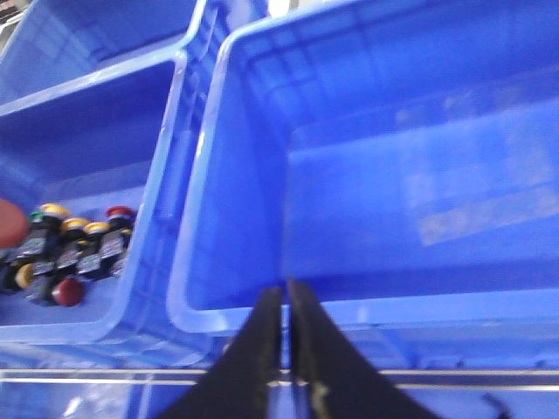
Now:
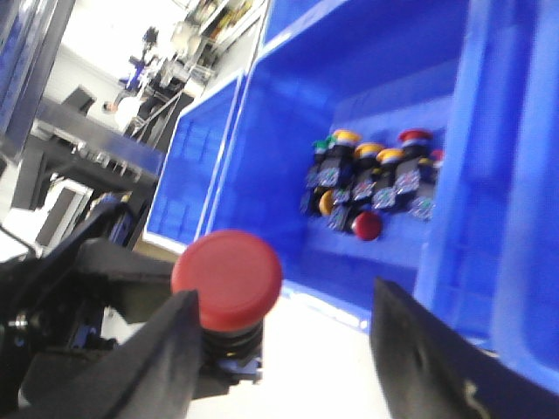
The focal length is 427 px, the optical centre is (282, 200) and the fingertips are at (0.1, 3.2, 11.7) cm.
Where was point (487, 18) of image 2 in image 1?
[174, 123]
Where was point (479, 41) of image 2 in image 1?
[168, 135]
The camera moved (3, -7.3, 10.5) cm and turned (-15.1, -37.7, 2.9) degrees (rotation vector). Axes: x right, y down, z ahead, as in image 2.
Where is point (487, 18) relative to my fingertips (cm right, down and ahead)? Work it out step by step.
Match in image 1: (174, 123)
Lens distortion: small, but the point shifts too little to triangulate reliably
Depth by eye ~ 26.5 cm
Right of the camera ~ 12.6 cm
Down from the camera ~ -11.1 cm
Offset = (right, down, depth) - fingertips = (12.6, -11.1, 26.5) - (0.1, 3.2, 11.7) = (12.5, -14.3, 14.8) cm
Would closing now pinch that exact spot? no
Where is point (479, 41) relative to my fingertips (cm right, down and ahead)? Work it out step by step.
Match in image 1: (168, 135)
Lens distortion: too large to triangulate
Depth by eye ~ 26.5 cm
Right of the camera = (x - centre x) * depth / focal length = (479 - 282) * 26.5 / 427 = 12.2 cm
Down from the camera = (y - centre y) * depth / focal length = (41 - 200) * 26.5 / 427 = -9.9 cm
Offset = (right, down, depth) - fingertips = (12.2, -9.9, 26.5) - (0.1, 3.2, 11.7) = (12.1, -13.1, 14.8) cm
Would closing now pinch that exact spot? no
